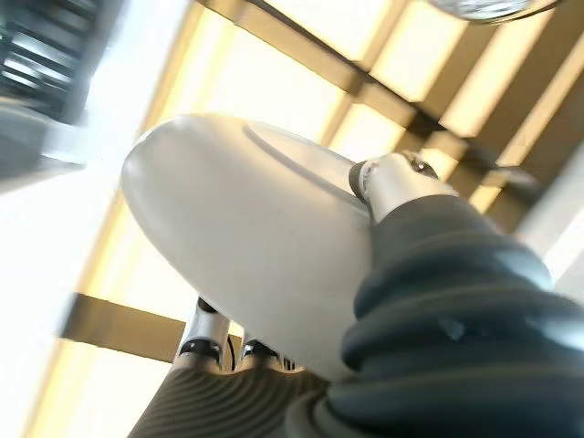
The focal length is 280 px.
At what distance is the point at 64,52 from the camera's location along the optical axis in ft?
0.79

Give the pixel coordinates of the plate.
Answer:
(255, 237)

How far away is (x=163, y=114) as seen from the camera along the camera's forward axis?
41.9cm

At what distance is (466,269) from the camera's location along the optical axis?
0.05m

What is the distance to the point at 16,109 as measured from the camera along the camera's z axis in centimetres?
23.1

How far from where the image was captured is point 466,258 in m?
0.05

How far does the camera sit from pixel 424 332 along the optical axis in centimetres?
4.7

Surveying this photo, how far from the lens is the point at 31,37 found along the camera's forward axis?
22.6 centimetres

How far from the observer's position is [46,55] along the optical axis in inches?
9.22
